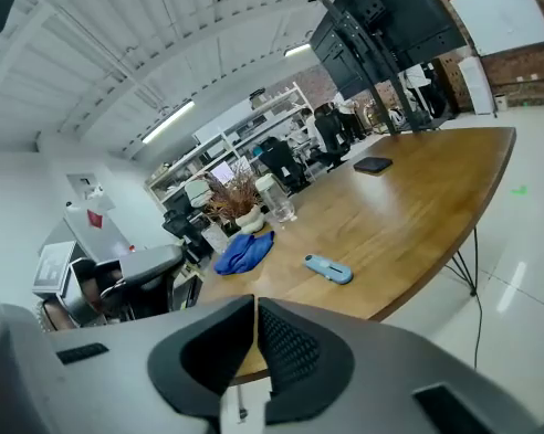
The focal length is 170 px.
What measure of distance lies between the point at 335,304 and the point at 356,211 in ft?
0.766

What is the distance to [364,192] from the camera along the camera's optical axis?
418mm

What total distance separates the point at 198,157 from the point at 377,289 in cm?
374.6

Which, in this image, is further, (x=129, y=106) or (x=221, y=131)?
(x=221, y=131)

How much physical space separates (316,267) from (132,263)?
27.3 cm

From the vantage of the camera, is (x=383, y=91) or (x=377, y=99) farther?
(x=383, y=91)

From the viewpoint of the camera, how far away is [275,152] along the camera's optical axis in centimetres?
238.0

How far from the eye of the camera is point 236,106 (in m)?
3.481

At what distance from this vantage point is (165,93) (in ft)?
6.882

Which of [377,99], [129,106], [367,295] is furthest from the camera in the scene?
[129,106]

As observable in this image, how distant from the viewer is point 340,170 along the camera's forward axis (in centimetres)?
66.4

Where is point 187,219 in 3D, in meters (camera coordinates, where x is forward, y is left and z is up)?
(2.391, 1.304, -0.035)

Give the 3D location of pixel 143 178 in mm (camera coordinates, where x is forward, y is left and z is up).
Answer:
(2958, 2751, 837)

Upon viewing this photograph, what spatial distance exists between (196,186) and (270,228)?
56.74 inches

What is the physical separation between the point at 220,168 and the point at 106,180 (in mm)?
1825

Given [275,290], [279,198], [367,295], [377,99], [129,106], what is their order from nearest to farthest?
[367,295] < [275,290] < [279,198] < [377,99] < [129,106]

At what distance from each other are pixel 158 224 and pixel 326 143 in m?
3.077

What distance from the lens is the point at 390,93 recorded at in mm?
2640

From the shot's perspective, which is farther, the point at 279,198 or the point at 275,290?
the point at 279,198

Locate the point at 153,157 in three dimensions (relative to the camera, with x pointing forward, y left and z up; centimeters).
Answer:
(320.7, 273.2, 139.3)

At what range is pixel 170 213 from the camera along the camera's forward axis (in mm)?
2392

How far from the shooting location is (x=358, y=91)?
1.073m

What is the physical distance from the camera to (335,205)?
45.1cm
